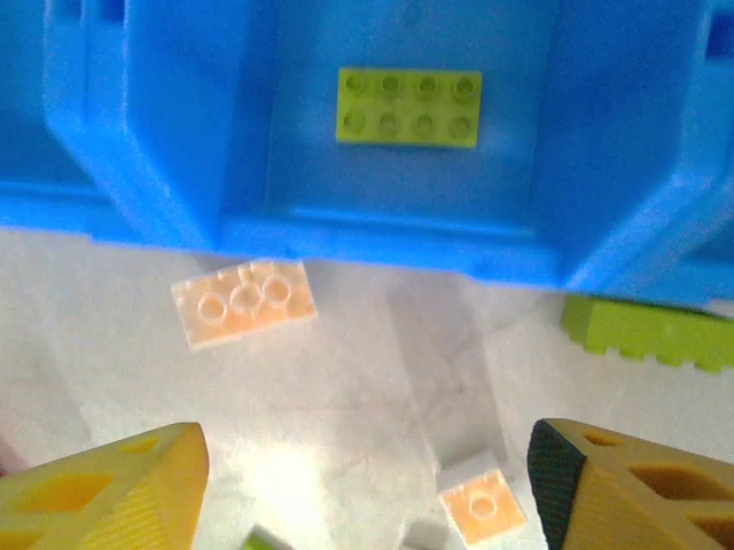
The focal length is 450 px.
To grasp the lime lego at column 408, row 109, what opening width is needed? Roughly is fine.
Approx. 3 cm
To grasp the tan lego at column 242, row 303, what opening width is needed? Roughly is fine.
Approx. 3 cm
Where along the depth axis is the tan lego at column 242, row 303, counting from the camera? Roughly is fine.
Approx. 21 cm
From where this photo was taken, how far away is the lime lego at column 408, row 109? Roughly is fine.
Approx. 20 cm
